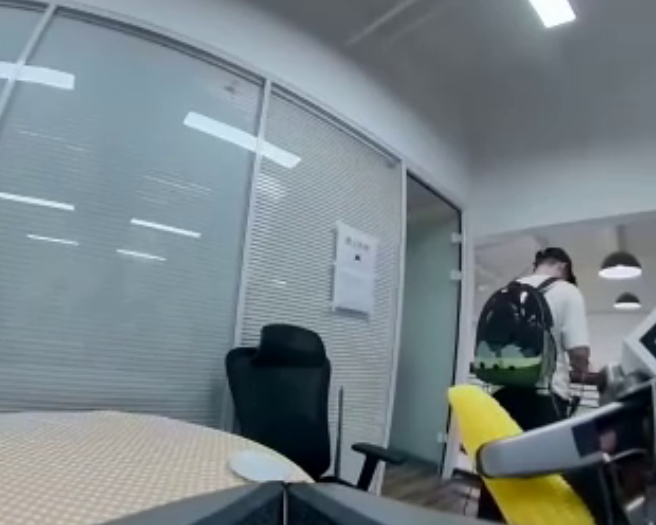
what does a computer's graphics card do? it handles the work of drawing images and video for the screen.
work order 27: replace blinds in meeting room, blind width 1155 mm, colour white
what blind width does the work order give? 1155 mm
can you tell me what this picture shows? it's an office with a glass wall, a black chair by a table with a patterned top, and a person in a white shirt and dark cap with a backpack, facing away.
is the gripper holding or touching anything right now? no, it doesn't look like it's holding anything.
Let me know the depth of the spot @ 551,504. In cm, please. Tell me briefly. About 16.0 centimeters from the camera.
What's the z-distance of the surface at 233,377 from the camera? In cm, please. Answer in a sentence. It's about 109.8 centimeters away.
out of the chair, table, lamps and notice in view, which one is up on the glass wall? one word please notice
